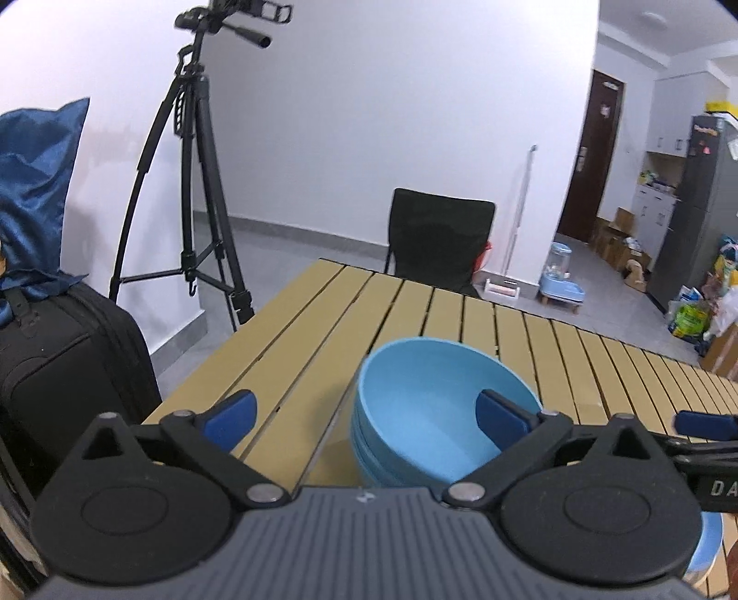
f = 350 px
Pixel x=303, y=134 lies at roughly 1.81 metres from the camera.
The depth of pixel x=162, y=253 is 0.87 metres.
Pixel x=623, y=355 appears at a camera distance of 0.53 metres.
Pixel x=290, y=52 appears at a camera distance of 1.57 metres.
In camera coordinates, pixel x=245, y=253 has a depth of 1.92 metres.
